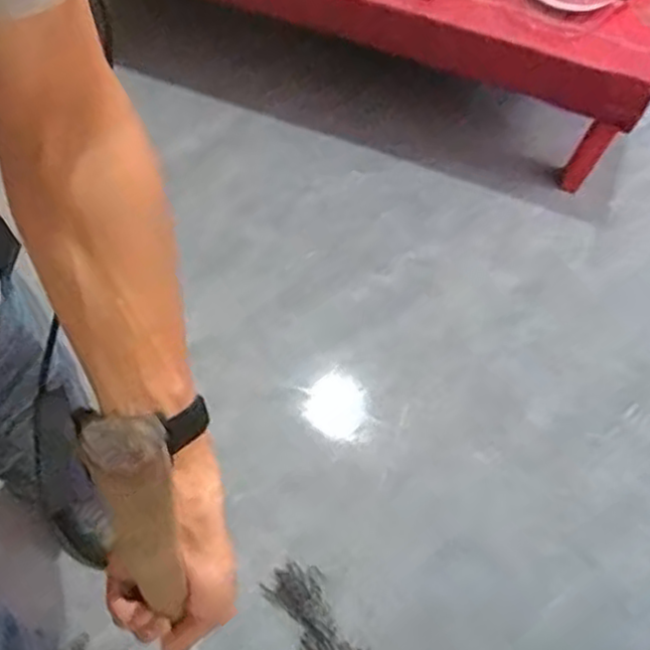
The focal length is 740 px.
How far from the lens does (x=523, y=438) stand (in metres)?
1.498

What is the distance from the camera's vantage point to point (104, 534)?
1.255 m

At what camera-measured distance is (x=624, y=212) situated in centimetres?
177.4

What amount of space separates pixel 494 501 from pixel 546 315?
0.436 metres

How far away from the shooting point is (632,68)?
1464 millimetres

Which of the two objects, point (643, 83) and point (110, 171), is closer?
point (110, 171)

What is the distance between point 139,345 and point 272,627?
100.0cm

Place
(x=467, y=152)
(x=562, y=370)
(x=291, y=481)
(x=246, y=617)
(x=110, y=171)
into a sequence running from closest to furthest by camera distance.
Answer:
(x=110, y=171) → (x=246, y=617) → (x=291, y=481) → (x=562, y=370) → (x=467, y=152)

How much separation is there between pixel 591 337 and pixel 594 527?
390mm

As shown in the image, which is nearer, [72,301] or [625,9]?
[72,301]

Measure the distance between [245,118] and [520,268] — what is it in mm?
720

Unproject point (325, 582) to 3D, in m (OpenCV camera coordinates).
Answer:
(-0.004, 0.448, 1.333)

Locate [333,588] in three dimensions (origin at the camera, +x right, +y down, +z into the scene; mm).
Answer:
(10, 457, 1329)

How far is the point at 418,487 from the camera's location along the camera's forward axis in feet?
4.638

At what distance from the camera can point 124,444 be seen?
0.716 feet

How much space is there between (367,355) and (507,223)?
1.576ft

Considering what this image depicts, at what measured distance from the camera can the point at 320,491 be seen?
4.606 ft

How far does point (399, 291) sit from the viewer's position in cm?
163.4

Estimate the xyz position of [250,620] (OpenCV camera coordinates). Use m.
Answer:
(-0.131, 0.496, 1.275)

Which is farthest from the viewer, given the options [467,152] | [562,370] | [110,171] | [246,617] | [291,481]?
[467,152]

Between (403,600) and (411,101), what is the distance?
1062 millimetres

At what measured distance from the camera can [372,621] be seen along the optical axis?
1303 millimetres

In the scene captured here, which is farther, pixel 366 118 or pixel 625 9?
pixel 366 118
